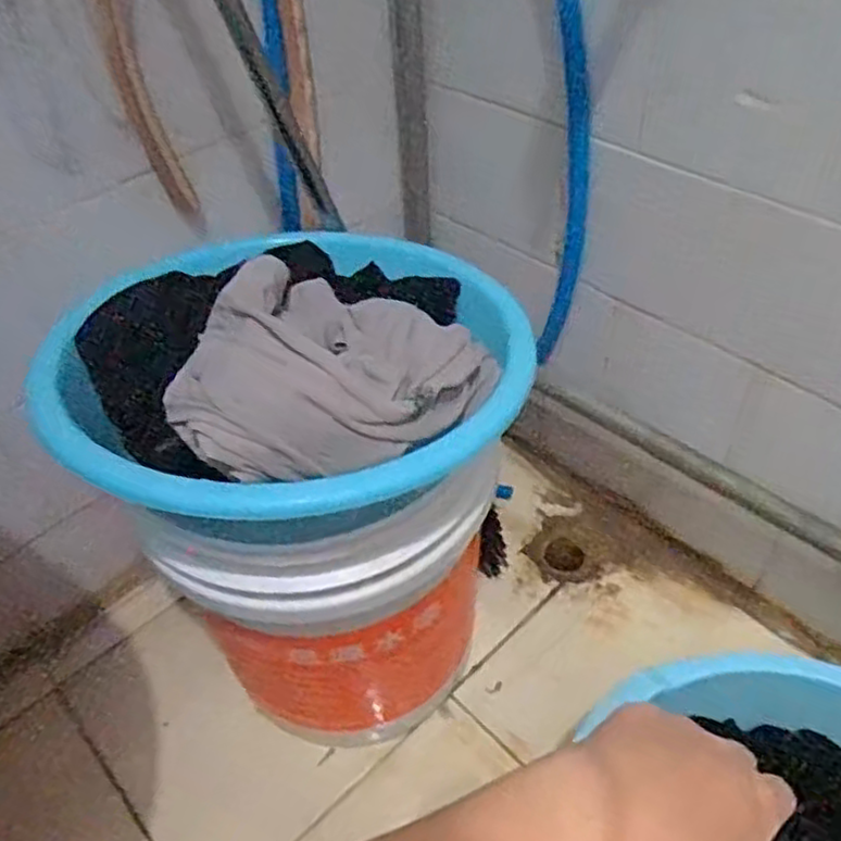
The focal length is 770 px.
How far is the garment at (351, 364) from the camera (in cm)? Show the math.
Edge pixels: (209, 313), (479, 409)
Real span ≈ 17.7 cm
Span in pixels = √((479 - 209)² + (409 - 313)²) = 287 px
Depth = focal length · real span / span in pixels = 770 · 17.7 / 287 = 47.5 cm
